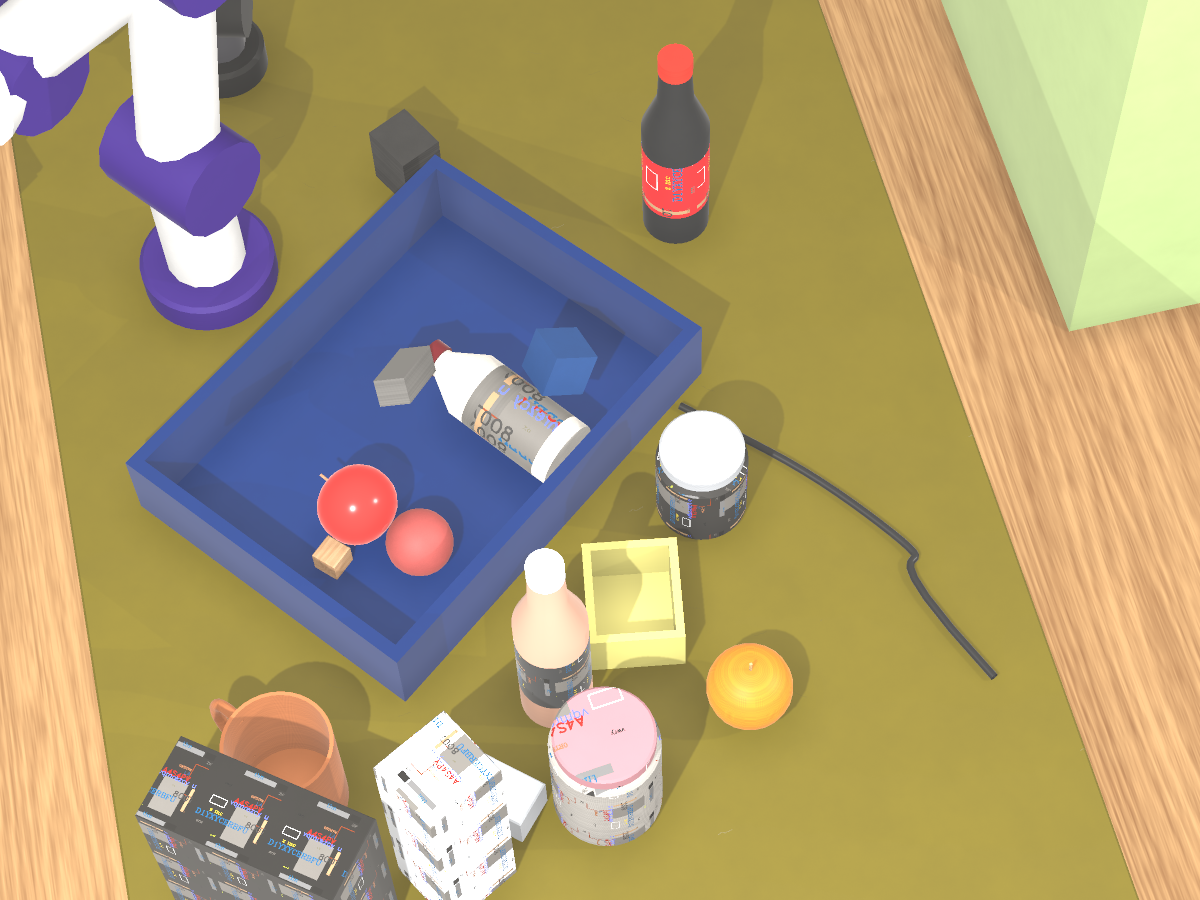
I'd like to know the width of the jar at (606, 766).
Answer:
8 centimetres
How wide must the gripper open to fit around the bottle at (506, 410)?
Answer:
6 centimetres
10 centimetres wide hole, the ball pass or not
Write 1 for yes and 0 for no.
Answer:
1
